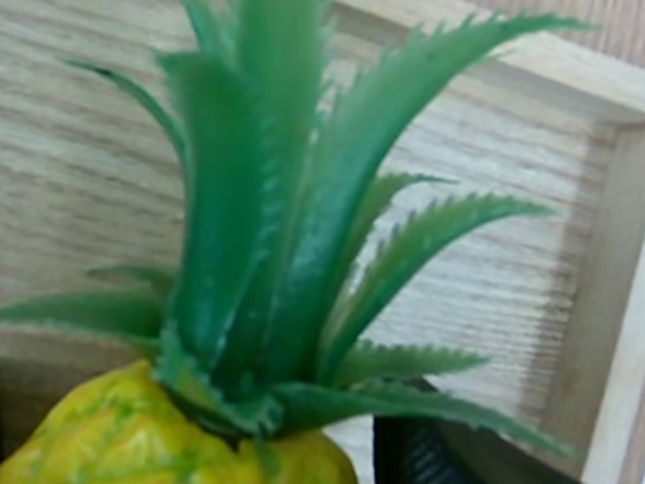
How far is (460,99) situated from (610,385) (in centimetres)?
6.3

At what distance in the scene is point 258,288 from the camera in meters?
0.081

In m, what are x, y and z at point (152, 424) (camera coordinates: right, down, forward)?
(-0.021, 0.022, 0.083)

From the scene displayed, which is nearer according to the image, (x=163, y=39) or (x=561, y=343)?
(x=163, y=39)

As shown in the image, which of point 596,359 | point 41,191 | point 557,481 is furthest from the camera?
point 596,359

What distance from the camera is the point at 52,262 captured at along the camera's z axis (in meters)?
0.120

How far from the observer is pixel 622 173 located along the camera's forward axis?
145 millimetres

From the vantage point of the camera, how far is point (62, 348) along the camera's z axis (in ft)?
0.402

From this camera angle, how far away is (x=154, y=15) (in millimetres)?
121

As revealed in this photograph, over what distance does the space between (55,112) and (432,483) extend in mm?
86

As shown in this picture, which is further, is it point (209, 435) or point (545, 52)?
point (545, 52)

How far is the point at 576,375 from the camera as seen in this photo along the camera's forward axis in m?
0.145

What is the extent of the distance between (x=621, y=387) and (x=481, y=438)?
0.061 metres

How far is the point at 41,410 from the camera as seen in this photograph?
0.401 feet

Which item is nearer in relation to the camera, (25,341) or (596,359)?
(25,341)

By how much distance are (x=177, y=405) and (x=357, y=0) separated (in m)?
0.073

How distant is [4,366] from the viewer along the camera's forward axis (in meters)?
0.120

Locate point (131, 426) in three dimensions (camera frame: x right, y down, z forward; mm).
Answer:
(-23, 22, 83)

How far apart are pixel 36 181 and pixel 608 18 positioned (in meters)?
0.128

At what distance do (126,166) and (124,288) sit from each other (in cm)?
2.2

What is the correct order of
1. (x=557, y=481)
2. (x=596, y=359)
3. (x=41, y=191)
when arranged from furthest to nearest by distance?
(x=596, y=359)
(x=41, y=191)
(x=557, y=481)

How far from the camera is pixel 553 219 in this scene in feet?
0.486

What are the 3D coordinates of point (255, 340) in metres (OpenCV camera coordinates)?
(-0.008, 0.012, 0.084)
